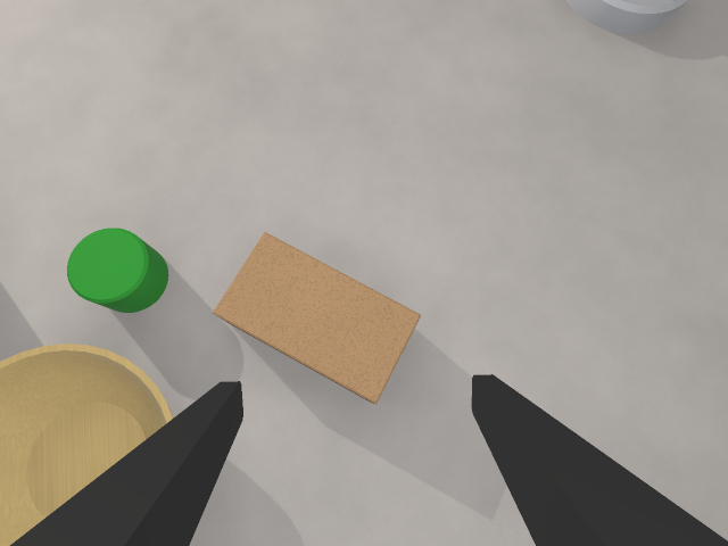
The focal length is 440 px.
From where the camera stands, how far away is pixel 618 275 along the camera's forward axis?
257mm

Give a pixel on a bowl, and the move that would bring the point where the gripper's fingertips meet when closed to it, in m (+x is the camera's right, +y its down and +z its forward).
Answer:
(66, 425), offset (-0.144, 0.036, 0.076)

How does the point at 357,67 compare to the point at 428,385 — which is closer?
the point at 428,385

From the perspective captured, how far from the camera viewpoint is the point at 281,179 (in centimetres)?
26.2

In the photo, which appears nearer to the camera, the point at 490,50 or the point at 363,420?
the point at 363,420

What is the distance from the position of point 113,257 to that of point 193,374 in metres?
0.07

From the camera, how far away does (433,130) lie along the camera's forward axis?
0.906 ft

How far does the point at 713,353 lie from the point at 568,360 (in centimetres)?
8.4

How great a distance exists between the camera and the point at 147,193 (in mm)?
255

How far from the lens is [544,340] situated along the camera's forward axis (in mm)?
244

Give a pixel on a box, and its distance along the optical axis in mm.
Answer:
(319,316), 208 mm

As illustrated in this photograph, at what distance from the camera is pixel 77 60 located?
0.907 ft

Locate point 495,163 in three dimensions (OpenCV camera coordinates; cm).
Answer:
(8.1, -6.8, 27.2)

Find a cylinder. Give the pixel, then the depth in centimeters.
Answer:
(117,271), 21.3 centimeters

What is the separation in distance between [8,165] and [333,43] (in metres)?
0.21

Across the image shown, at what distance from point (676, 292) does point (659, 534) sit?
0.763 ft

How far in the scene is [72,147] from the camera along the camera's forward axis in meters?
0.26

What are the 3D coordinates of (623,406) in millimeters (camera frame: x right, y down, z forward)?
(140, 72, 237)

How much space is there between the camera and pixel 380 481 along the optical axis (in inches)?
8.71
